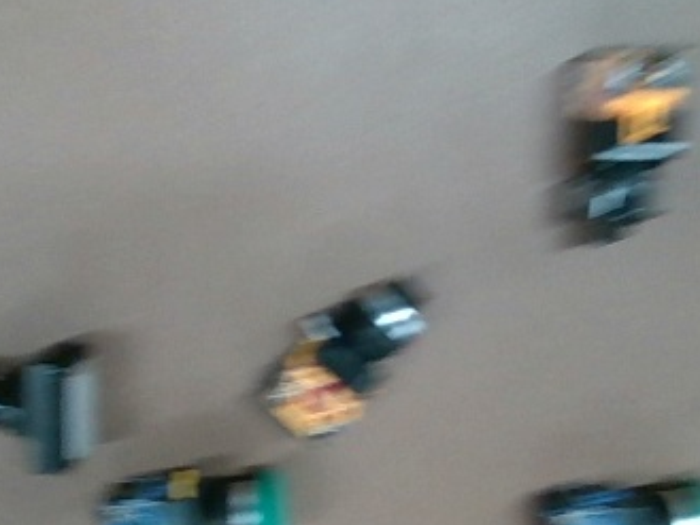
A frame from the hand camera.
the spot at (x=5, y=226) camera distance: 33.5 cm
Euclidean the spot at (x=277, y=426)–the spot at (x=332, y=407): 3.9 cm
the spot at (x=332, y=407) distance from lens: 34.2 cm
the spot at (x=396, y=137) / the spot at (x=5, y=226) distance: 16.8 cm
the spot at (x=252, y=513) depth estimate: 34.3 cm
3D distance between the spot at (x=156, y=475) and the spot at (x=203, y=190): 12.9 cm
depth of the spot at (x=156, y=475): 35.9 cm
